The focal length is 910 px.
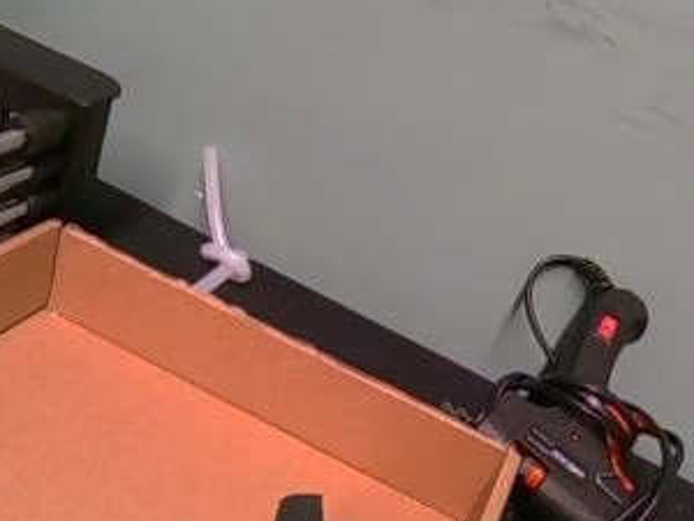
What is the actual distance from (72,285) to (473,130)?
175 millimetres

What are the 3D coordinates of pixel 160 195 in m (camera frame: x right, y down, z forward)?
(-0.093, -0.033, 0.480)

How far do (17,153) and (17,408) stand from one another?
90 mm

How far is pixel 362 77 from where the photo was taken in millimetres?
410

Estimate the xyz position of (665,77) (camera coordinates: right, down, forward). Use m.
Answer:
(0.128, -0.074, 0.352)

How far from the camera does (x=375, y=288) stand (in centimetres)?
44.5

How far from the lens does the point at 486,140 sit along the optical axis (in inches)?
15.52

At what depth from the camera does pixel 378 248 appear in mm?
436

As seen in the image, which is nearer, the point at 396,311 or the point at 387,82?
the point at 387,82

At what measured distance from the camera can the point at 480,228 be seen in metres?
0.410

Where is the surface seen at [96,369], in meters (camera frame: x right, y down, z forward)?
(-0.093, 0.041, 0.361)

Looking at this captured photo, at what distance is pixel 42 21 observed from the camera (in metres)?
0.474

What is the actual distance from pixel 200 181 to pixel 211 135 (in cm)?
2.6

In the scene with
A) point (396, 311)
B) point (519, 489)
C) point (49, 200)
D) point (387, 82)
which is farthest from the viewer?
point (396, 311)

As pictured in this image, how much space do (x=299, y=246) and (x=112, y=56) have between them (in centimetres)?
13.1

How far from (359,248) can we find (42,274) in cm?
14.2

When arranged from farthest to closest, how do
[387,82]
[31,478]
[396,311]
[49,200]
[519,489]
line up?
[396,311] → [387,82] → [49,200] → [519,489] → [31,478]

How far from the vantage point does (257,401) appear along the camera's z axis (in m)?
0.358

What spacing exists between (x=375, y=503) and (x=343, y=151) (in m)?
0.166

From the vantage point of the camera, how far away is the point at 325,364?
34.1 cm

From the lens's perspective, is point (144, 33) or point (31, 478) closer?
point (31, 478)

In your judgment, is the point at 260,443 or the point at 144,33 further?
the point at 144,33

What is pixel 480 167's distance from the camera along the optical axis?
400 millimetres
